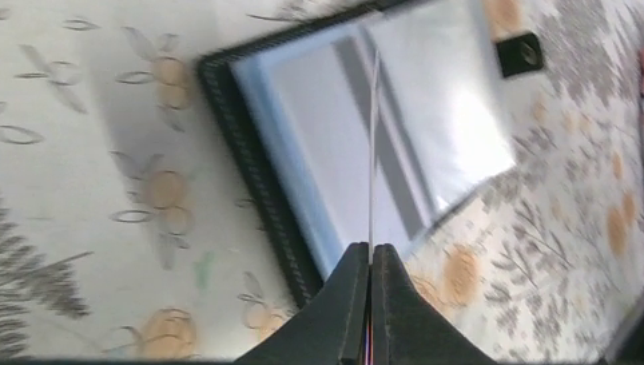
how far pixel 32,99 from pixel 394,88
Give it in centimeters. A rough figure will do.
about 14 cm
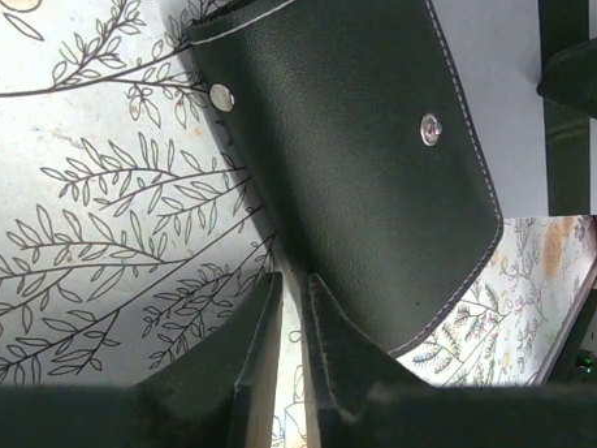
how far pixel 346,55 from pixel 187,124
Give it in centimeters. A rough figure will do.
about 4 cm
